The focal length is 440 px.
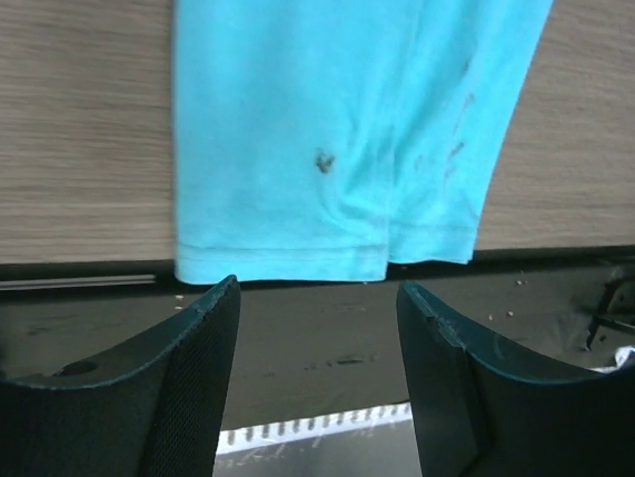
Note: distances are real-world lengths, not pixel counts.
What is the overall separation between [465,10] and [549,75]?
70 mm

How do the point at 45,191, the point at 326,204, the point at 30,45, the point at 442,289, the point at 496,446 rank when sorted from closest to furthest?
1. the point at 496,446
2. the point at 30,45
3. the point at 45,191
4. the point at 326,204
5. the point at 442,289

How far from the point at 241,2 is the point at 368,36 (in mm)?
59

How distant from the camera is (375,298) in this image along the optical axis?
0.885 ft

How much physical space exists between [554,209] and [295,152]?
186 mm

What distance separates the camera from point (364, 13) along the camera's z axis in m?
0.20

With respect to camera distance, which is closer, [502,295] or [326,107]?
[326,107]

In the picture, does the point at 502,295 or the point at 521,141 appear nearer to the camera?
the point at 521,141

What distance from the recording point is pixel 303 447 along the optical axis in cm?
30.8

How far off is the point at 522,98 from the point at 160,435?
0.810 ft

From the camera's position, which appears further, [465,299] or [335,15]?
[465,299]

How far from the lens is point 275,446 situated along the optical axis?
0.30 meters

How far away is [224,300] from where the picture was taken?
0.417 ft

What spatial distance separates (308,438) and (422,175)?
0.20 meters

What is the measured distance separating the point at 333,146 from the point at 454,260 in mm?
103

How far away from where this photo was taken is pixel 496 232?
280 mm

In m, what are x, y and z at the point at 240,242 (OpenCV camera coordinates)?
(-0.038, 0.002, 0.217)

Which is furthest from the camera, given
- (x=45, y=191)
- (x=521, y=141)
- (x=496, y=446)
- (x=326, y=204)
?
(x=521, y=141)

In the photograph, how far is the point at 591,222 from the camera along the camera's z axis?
0.30m

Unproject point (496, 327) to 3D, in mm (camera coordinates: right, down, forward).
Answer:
(133, 66, 318)

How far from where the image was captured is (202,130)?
0.642 feet

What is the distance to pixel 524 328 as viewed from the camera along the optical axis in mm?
328

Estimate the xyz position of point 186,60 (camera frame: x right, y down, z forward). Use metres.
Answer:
(-0.055, -0.075, 0.184)
